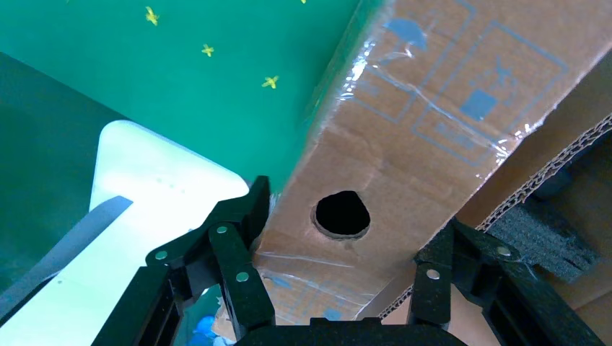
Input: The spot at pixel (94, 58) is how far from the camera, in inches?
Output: 14.0 in.
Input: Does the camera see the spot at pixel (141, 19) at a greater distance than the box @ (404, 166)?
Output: Yes.
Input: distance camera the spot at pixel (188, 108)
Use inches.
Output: 14.7 in.
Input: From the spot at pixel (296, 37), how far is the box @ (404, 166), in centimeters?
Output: 25.2 cm.
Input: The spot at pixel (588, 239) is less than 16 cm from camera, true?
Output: No.
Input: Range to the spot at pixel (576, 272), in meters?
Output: 0.347 m.
